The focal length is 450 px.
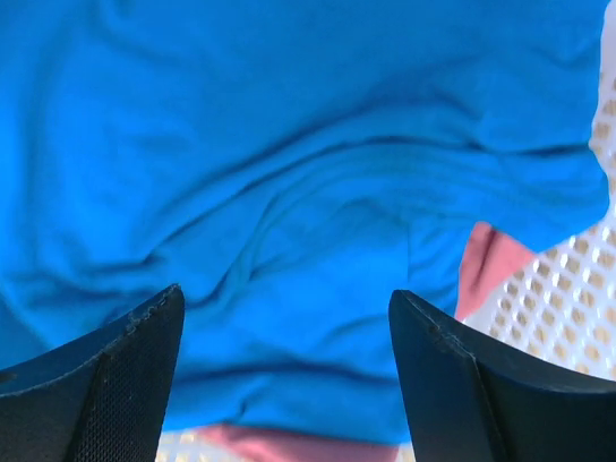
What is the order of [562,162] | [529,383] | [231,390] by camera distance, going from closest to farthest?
[529,383]
[562,162]
[231,390]

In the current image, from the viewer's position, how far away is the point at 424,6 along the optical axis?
6.48 inches

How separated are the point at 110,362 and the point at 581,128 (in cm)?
18.7

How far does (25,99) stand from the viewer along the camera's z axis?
160 millimetres

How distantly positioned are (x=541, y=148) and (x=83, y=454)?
18.8 centimetres

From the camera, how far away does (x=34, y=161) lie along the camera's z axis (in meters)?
0.168

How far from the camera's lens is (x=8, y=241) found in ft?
0.581

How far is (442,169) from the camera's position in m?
0.186

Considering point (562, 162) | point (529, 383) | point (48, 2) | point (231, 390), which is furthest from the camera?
point (231, 390)

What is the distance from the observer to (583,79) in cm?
17.3

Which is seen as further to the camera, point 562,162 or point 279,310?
point 279,310

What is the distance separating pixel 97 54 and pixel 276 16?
65 mm

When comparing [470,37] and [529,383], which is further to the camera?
[470,37]

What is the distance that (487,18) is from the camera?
16.6 centimetres

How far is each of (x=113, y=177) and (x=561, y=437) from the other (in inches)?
6.57

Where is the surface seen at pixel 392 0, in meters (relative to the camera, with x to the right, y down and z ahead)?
(0.030, -0.083, 0.163)

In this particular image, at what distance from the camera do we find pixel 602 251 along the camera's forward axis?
19.8cm

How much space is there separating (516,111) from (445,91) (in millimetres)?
30

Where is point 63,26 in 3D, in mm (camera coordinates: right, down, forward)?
(-86, -72, 156)

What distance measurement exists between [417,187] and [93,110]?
0.131 metres

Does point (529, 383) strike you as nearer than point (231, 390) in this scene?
Yes

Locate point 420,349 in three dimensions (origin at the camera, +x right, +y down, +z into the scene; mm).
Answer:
(30, 31, 117)

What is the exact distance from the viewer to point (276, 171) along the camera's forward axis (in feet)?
0.595
